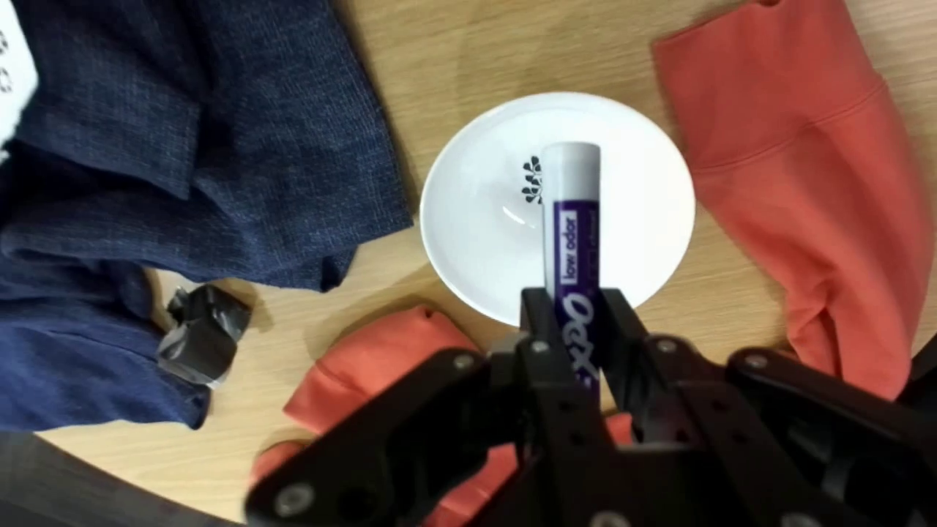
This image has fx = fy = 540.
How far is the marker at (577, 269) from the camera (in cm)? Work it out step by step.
Physical span: about 1.6 cm
Edge pixels: (545, 269), (599, 270)
Apparent span = sqrt((599 - 545)^2 + (270 - 269)^2) = 54 px
Depth = focal length * physical span / apparent span = 540 * 1.6 / 54 = 16.0 cm
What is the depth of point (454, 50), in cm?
31.0
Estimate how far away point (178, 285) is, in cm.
42.7
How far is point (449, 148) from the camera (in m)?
0.281
